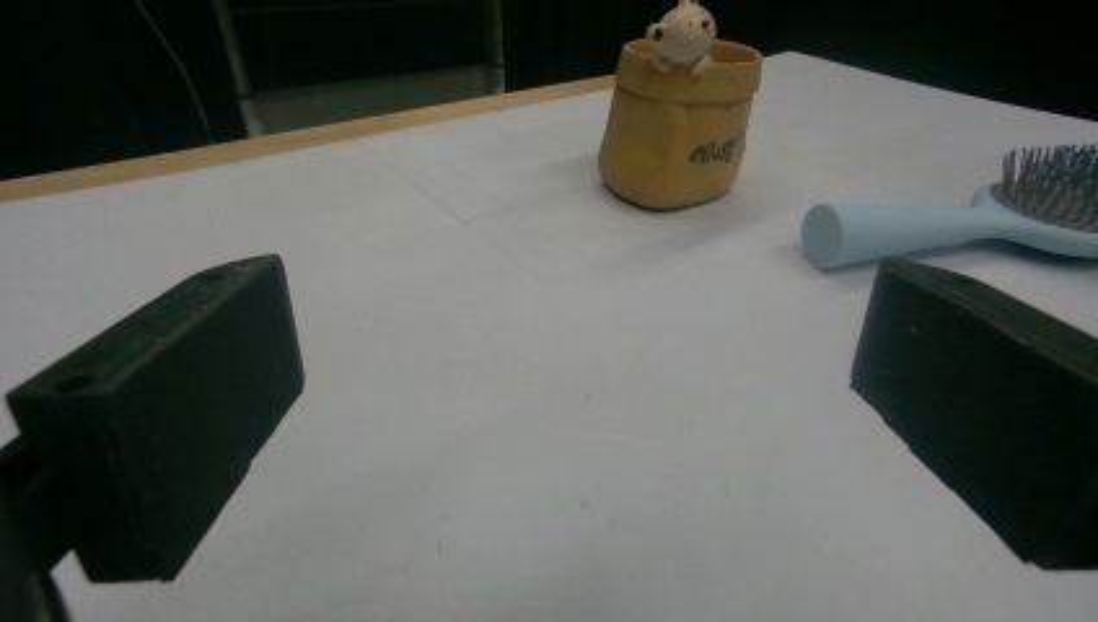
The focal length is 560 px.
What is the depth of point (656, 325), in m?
0.23
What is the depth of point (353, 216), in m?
0.30
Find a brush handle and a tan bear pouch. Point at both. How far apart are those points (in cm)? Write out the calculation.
Brush handle: at (853, 234), depth ≈ 25.7 cm
Tan bear pouch: at (677, 123), depth ≈ 28.6 cm
Gap in the image plane ≈ 9.6 cm
Depth gap = 28.6 - 25.7 = 2.9 cm
Straight-line distance = √(gap in the image plane² + depth gap²) = √(9.6² + 2.9²) = 10.0 cm
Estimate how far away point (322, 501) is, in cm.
16.0
